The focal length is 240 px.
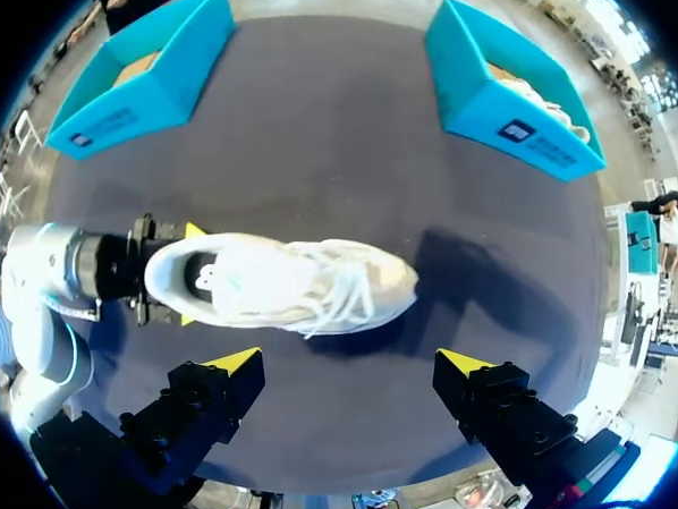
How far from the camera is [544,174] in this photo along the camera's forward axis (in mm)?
345

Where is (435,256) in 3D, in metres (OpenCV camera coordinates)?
(0.132, 0.002, 0.308)

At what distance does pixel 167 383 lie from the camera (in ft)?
0.855

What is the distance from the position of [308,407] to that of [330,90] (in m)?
0.471

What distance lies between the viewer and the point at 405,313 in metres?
0.299

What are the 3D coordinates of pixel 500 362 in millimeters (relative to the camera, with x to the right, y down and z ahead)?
(276, 182, 309)

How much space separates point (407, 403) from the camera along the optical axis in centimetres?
29.1

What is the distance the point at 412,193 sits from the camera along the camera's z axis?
1.020ft

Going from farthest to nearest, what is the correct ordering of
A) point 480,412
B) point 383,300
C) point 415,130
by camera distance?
1. point 415,130
2. point 383,300
3. point 480,412

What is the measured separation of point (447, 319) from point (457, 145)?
27.3cm

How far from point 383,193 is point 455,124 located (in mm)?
172

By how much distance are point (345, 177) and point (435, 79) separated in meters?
0.277

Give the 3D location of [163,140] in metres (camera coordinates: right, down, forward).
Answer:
(-0.293, -0.194, 0.284)

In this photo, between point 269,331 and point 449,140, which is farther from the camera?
point 449,140

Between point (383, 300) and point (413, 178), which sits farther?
point (413, 178)

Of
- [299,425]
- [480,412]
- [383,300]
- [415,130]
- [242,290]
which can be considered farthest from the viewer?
[415,130]

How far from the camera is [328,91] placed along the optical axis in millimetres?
311

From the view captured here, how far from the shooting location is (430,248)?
30.8cm

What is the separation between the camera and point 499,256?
1.045 ft

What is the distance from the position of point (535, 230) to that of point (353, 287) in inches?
14.98

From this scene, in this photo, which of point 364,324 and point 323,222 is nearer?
point 364,324

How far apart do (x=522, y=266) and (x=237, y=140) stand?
1.633ft

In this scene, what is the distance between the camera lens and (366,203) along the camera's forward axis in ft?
0.998
